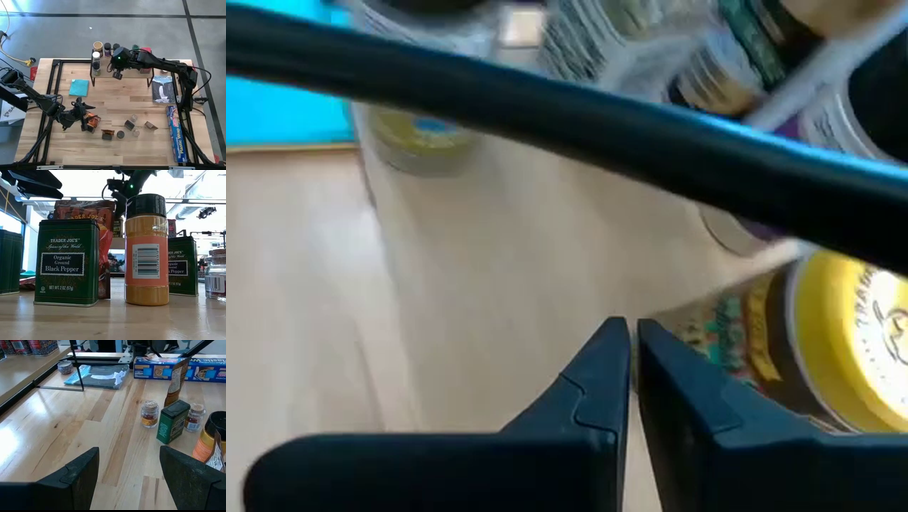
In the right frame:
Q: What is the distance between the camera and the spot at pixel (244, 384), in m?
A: About 0.275m.
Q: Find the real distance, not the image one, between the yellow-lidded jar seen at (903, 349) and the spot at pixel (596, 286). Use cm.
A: About 12.0cm.
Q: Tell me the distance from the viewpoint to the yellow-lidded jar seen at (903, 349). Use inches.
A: About 3.7in.
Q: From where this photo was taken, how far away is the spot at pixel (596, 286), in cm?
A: About 19.9cm.
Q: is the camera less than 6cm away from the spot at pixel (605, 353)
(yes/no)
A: No.
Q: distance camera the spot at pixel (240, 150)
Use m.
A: About 0.307m.
